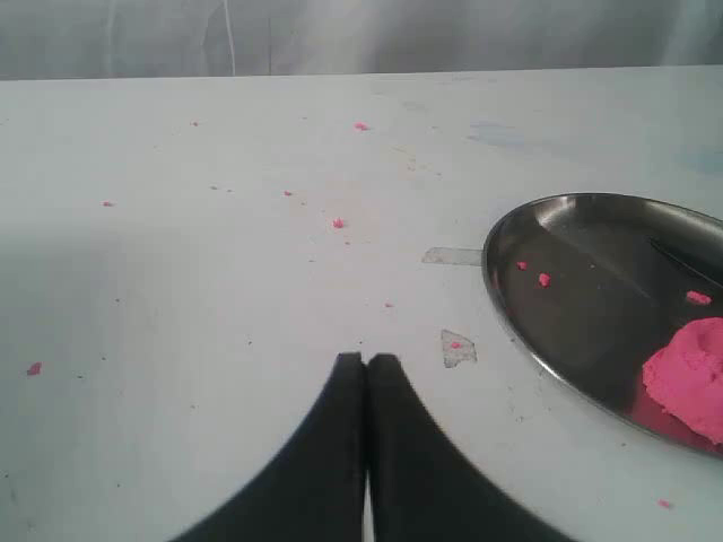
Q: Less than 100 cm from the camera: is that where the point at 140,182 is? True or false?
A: True
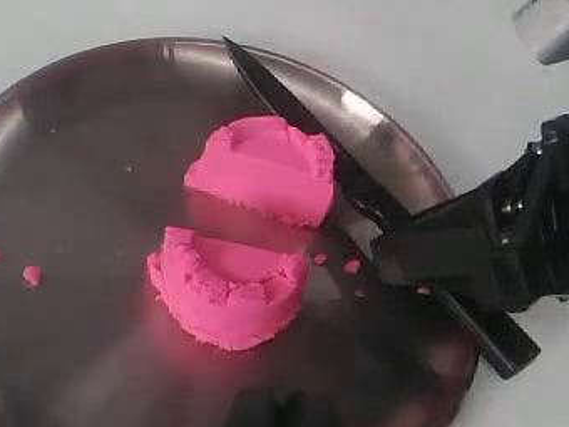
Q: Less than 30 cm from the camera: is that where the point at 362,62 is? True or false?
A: False
